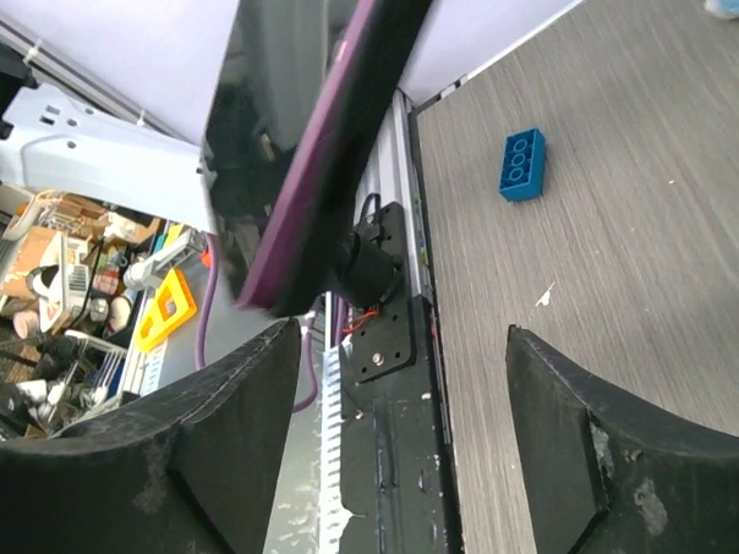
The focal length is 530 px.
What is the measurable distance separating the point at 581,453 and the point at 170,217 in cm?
39.7

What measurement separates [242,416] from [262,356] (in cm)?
1.7

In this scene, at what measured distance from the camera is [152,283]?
906 millimetres

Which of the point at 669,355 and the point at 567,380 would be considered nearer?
the point at 567,380

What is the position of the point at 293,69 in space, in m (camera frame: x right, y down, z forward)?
(-0.016, -0.044, 0.114)

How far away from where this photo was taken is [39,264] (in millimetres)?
2830

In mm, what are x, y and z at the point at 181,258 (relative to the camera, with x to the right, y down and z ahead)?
(-306, -30, 892)

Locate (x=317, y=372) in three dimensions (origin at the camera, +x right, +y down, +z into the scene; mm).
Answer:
(-53, 99, 554)

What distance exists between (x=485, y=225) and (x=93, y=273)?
2670 millimetres

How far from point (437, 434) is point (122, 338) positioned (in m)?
2.552

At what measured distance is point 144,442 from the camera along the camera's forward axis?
0.225ft

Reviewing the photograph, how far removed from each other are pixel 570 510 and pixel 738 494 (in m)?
0.045

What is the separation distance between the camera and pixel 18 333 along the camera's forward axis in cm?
284.5

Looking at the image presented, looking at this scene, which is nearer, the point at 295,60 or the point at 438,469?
the point at 295,60

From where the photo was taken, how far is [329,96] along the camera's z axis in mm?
97

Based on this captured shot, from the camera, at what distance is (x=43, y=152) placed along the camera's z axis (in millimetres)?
373

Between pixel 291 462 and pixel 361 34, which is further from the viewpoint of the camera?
pixel 291 462

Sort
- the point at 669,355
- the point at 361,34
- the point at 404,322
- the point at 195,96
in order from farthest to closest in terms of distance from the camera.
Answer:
1. the point at 195,96
2. the point at 404,322
3. the point at 669,355
4. the point at 361,34

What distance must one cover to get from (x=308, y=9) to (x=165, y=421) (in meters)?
0.084

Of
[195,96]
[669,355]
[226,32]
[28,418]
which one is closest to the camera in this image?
[669,355]

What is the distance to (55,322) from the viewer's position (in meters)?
2.543

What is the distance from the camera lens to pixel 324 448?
49.5cm

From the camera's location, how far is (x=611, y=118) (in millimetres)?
444
